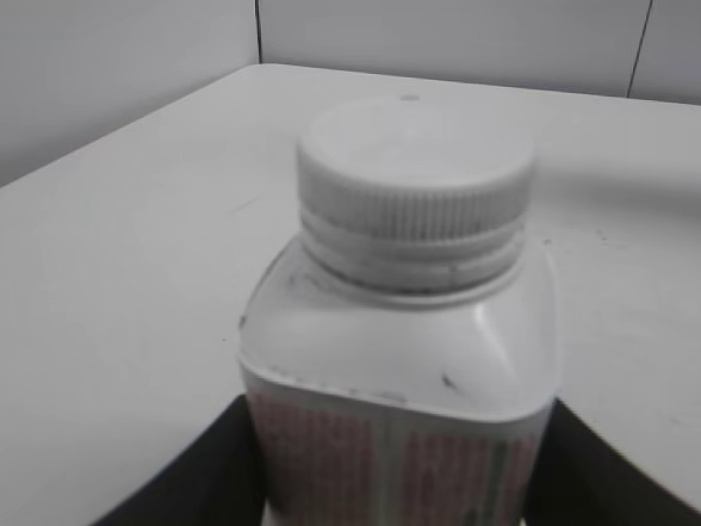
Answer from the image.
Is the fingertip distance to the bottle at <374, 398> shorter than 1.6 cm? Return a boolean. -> false
